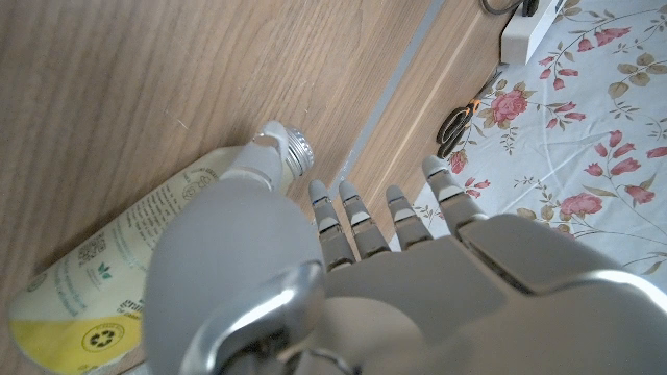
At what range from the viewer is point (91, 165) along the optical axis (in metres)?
0.134

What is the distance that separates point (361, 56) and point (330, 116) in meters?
0.059

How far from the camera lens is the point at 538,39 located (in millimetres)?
393

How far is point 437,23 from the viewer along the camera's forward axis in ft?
0.903

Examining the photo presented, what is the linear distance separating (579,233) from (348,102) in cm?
38.0

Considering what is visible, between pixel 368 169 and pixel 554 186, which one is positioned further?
pixel 554 186

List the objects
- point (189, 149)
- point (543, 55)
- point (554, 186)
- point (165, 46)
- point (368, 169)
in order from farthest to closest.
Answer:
point (543, 55) → point (554, 186) → point (368, 169) → point (189, 149) → point (165, 46)

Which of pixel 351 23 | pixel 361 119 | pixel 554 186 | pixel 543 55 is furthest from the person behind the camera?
pixel 543 55

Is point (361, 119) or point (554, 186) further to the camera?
point (554, 186)

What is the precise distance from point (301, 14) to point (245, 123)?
0.280ft

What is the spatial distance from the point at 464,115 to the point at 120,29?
46.2 cm

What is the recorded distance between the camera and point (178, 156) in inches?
6.33

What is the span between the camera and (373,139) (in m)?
0.296

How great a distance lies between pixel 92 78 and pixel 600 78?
601mm

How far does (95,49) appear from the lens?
0.380 feet

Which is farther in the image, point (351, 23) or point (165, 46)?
point (351, 23)

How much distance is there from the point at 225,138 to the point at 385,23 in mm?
182

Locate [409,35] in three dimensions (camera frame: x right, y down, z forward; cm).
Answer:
(8.2, -16.5, 25.4)

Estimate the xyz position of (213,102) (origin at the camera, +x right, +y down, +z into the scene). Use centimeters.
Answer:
(-8.4, -6.1, 16.0)

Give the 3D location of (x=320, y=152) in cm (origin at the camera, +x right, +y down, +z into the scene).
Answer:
(-1.5, -4.5, 24.8)

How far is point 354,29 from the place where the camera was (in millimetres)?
207

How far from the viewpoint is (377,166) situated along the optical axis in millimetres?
330

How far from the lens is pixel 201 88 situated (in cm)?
15.2
